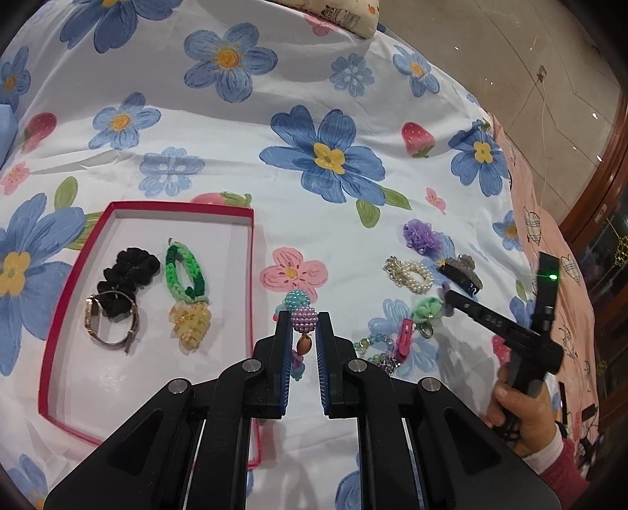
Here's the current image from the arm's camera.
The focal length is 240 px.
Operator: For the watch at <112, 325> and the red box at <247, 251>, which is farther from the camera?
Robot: red box
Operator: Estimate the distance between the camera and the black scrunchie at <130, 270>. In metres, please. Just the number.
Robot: 0.214
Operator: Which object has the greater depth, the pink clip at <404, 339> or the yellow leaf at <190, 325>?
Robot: pink clip
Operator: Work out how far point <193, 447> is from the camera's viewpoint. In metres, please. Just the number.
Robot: 0.049
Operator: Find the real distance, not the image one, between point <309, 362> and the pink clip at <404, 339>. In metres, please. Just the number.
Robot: 0.126
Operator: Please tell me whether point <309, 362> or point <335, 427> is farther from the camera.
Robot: point <309, 362>
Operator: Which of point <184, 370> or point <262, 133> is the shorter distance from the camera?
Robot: point <184, 370>
